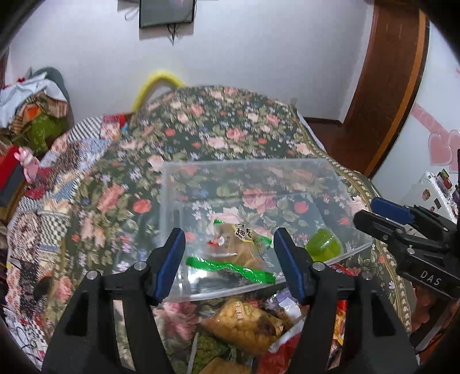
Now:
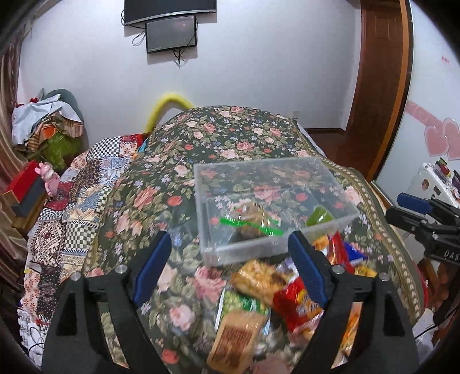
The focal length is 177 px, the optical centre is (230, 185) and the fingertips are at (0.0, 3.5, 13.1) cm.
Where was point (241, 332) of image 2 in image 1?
out of view
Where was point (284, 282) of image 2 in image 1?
[273, 331]
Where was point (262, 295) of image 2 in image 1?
[244, 345]
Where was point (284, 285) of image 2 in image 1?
[273, 337]
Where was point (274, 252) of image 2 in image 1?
[263, 286]
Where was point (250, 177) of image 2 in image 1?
[239, 175]
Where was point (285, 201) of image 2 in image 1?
[282, 213]
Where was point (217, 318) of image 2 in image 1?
[190, 360]
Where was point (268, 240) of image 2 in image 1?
[256, 287]
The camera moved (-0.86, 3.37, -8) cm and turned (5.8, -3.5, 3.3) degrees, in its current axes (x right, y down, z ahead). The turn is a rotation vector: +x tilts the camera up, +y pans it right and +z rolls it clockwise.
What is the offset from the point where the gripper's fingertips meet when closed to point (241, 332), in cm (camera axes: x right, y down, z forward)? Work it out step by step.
Match in image 1: out of view, so can't triangulate
Depth by eye ~ 12.2 cm
Right of the camera ~ 1.0 cm
Down from the camera ~ 13.6 cm
From the fingertips = (right, down, depth) - fingertips = (1.0, 13.6, 12.2) - (0.0, 3.5, 13.1) = (1.0, 10.1, -0.9) cm
Would the fingertips close on that exact spot? no
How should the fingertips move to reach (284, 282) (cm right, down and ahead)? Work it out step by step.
Match in image 1: (273, 331)
Lens distortion: too large to triangulate
Depth by eye ~ 19.1 cm
Right of the camera ~ 6.8 cm
Down from the camera ~ 12.2 cm
From the fingertips = (right, down, depth) - fingertips = (6.8, 12.2, 19.1) - (0.0, 3.5, 13.1) = (6.8, 8.7, 6.0) cm
Would the fingertips close on that exact spot? no
